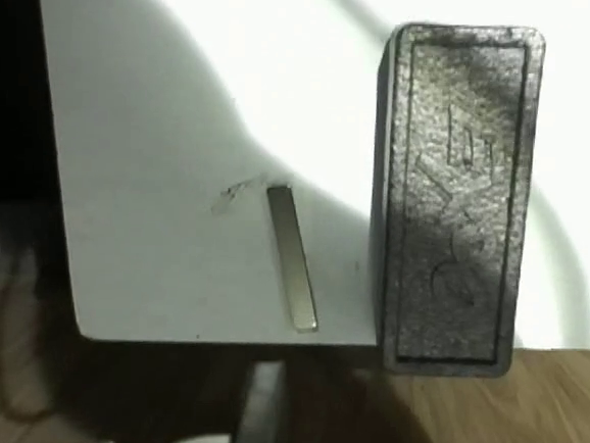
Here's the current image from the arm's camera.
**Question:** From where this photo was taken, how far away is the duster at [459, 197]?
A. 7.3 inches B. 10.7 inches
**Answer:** B

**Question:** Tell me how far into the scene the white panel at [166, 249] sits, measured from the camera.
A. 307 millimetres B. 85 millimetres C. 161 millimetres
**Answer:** A

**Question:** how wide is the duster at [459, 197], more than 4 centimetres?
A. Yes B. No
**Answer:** A

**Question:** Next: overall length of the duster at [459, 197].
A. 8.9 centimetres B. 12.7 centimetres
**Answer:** B

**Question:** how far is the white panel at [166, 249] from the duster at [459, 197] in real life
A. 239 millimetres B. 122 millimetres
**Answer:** B

